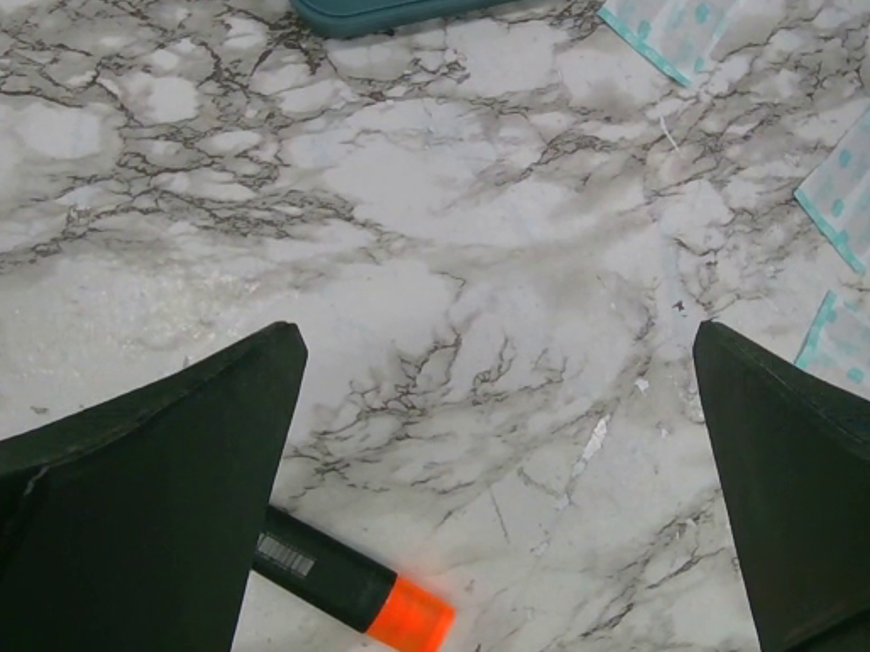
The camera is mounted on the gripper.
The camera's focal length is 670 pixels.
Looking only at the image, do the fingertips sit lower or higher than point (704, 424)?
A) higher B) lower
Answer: A
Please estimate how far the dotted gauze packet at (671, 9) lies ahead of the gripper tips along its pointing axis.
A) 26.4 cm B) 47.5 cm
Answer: A
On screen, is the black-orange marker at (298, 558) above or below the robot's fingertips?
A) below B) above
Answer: A
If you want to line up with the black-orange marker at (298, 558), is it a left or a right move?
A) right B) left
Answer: B
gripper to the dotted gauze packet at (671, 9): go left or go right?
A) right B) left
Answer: A
